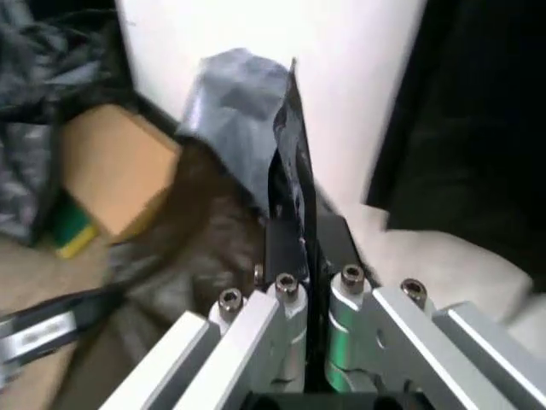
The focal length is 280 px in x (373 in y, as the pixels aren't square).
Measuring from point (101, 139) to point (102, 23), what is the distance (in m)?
0.233

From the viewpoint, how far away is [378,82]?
34.6 centimetres

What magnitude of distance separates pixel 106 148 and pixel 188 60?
0.738 feet

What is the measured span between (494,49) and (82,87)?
718 millimetres

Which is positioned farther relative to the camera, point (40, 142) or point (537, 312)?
point (40, 142)

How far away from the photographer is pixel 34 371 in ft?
1.328

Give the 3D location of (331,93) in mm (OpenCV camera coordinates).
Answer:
(89, -122, 395)

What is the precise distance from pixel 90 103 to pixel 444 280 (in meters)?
0.754

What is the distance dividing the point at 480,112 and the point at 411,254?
0.223m

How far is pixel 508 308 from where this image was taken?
362 mm

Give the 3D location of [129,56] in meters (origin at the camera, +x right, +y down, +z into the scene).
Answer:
(-0.348, -0.281, 0.683)

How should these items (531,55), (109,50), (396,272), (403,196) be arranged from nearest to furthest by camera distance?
(531,55), (403,196), (396,272), (109,50)

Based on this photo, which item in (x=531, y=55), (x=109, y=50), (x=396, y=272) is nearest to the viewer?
(x=531, y=55)

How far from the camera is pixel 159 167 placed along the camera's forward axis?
0.575 m

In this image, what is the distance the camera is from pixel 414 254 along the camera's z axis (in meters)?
0.422

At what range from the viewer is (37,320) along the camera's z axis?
0.147 metres

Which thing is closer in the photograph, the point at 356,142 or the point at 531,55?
the point at 531,55

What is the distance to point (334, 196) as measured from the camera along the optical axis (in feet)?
1.556

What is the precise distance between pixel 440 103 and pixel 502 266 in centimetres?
20.6

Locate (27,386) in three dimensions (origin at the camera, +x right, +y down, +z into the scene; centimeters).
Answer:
(-34.6, 19.2, 39.4)

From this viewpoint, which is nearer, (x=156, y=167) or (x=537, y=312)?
(x=537, y=312)

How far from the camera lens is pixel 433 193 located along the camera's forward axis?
0.301 meters

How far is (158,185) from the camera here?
549mm
